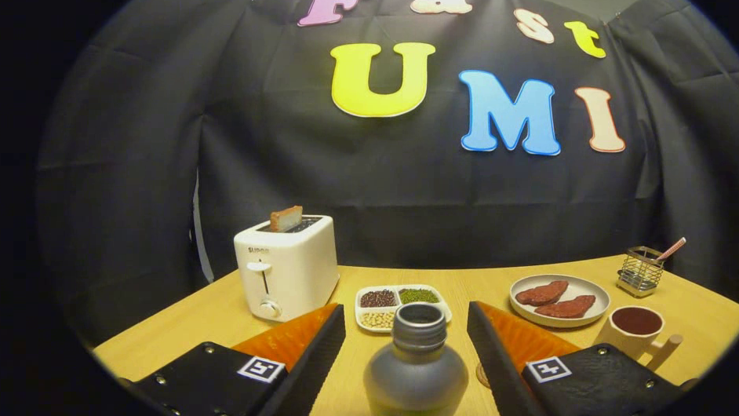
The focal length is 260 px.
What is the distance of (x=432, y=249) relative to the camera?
0.670 m

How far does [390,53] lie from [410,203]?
52.4 cm

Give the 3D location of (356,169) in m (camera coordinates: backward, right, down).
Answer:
(-0.670, -0.036, -0.114)

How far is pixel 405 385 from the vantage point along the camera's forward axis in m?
0.104

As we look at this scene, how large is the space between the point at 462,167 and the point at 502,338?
2.019 feet

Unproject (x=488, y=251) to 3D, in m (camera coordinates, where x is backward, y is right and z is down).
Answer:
(-0.653, 0.328, 0.142)

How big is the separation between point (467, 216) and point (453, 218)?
0.040 m

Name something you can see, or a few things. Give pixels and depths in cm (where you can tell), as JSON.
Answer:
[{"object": "cream cup", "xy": [636, 330]}, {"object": "round coaster", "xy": [482, 374]}, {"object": "grey bottle", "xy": [416, 379], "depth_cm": 10.5}, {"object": "white toaster", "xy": [286, 266], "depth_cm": 33.6}, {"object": "wooden table", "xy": [198, 315]}, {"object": "wire holder", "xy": [640, 270]}]

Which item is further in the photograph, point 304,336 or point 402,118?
point 402,118

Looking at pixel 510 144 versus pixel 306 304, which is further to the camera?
pixel 510 144

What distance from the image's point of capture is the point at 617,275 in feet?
1.232

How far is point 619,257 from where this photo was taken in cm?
47.4

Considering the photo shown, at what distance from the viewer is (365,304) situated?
1.308 ft

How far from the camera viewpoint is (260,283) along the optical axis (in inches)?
13.25

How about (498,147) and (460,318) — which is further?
(498,147)

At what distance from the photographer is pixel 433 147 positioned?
25.47 inches

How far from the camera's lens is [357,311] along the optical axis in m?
0.377

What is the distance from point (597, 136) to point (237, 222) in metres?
1.221
